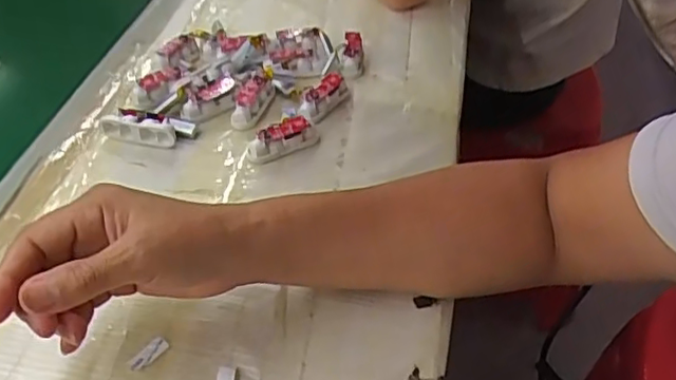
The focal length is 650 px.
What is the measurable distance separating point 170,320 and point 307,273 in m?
0.092

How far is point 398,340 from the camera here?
40.6cm

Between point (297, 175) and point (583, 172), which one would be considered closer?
point (583, 172)

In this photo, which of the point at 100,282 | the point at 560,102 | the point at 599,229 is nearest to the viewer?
the point at 100,282

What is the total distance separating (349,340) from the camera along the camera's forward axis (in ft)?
1.336

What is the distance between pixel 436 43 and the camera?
25.60 inches

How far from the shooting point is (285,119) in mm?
537

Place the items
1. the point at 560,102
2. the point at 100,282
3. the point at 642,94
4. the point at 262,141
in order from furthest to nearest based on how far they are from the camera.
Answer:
the point at 642,94
the point at 560,102
the point at 262,141
the point at 100,282

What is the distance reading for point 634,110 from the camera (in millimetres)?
1703

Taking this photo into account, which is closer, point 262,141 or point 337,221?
point 337,221

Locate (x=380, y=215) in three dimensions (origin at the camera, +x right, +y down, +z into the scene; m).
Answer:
(0.026, 0.016, 0.395)

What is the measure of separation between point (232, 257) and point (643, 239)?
0.754 feet

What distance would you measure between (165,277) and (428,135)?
0.945 feet

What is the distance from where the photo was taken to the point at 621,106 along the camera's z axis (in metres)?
1.666

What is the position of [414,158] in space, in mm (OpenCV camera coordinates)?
(62, -25, 532)

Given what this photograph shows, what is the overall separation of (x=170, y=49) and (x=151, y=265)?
32.9 cm

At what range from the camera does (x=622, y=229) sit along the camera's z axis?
374 millimetres

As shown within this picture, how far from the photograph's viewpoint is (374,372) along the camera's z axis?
0.388 metres

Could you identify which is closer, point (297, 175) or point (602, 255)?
point (602, 255)

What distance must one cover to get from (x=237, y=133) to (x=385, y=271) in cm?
21.4

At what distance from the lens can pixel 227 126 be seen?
561 millimetres

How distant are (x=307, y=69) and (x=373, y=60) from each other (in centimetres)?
6.6

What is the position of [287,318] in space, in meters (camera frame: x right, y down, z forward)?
(-0.032, 0.081, 0.413)
